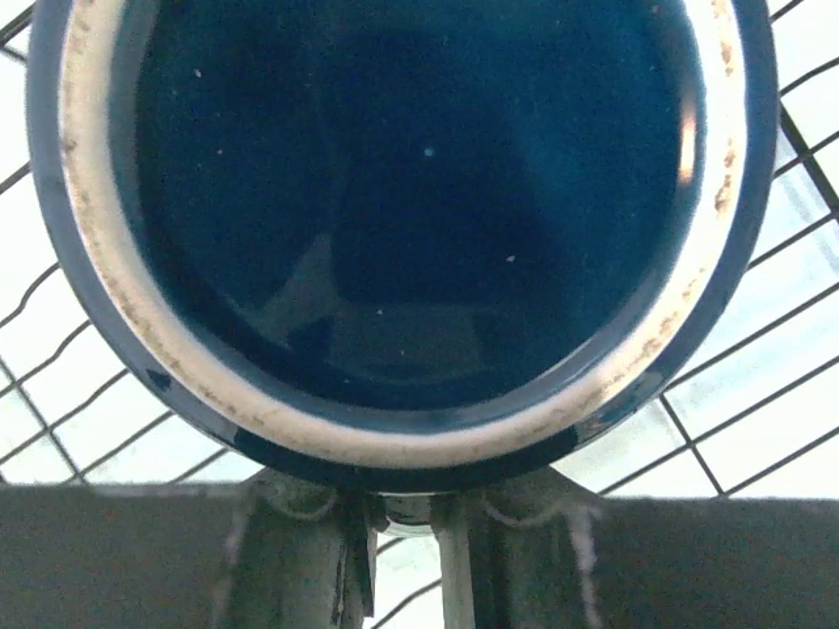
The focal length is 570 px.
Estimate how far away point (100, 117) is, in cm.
7.1
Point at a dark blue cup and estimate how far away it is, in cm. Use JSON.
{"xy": [405, 203], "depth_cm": 8.2}
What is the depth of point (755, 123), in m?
0.070
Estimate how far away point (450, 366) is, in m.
0.082
